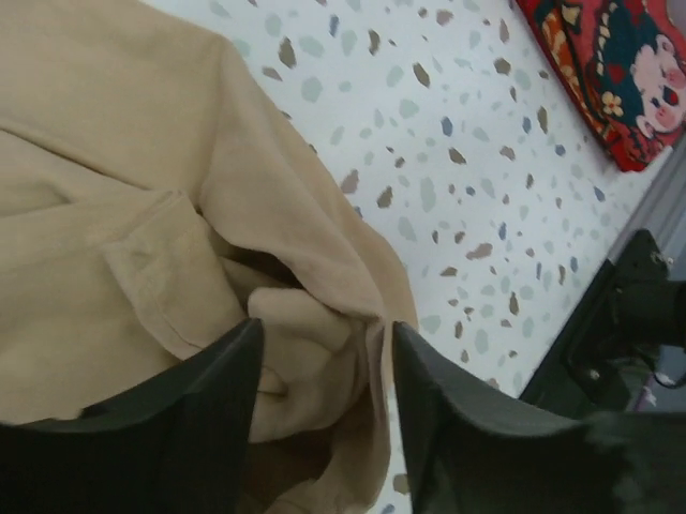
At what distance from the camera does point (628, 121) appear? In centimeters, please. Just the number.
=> 40.2
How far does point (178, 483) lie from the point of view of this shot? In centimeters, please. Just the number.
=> 7.1
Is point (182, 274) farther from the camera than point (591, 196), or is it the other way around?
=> point (591, 196)
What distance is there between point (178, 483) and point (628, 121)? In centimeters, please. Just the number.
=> 47.9
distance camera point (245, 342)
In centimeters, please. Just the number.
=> 11.9
